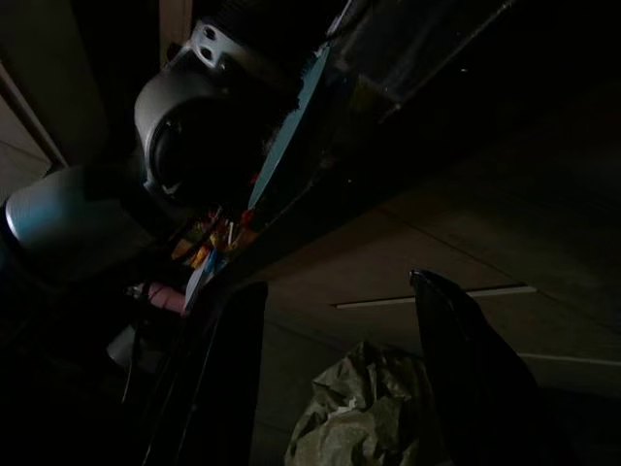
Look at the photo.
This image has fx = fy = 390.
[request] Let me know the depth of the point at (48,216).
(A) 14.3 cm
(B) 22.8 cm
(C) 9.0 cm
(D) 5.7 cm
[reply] B
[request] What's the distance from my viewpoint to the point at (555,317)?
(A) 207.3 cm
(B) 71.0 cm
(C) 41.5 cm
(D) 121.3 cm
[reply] C
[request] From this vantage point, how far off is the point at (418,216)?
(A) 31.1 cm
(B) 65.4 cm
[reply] A
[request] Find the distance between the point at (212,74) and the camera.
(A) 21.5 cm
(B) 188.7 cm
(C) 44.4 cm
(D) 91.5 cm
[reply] A
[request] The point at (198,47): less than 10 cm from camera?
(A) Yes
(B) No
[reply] B
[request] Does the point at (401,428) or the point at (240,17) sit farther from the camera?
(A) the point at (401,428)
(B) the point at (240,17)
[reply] A
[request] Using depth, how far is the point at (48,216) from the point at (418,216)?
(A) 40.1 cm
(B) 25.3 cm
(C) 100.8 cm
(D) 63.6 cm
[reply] B
